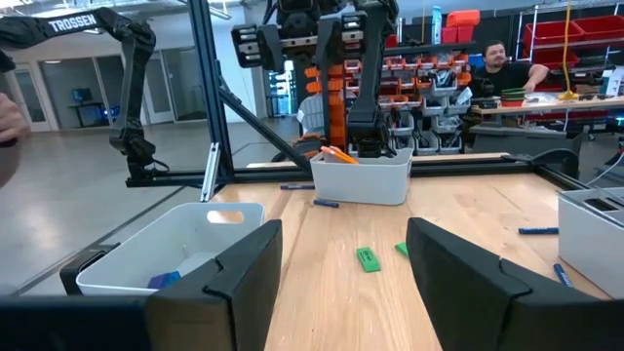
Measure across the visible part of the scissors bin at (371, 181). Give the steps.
Real size ≈ 18.2 cm
Opposite edges: (313, 176), (409, 176)
Size in pixels = 409 - 313 = 96 px
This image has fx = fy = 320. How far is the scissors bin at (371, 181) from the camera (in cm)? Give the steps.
Depth = focal length * real size / size in pixels = 320 * 18.2 / 96 = 60.7 cm
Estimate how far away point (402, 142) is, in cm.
234.9
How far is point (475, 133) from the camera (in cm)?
200.9
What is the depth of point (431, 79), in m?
2.149
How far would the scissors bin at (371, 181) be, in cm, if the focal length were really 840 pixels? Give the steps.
Depth = focal length * real size / size in pixels = 840 * 18.2 / 96 = 159.2 cm
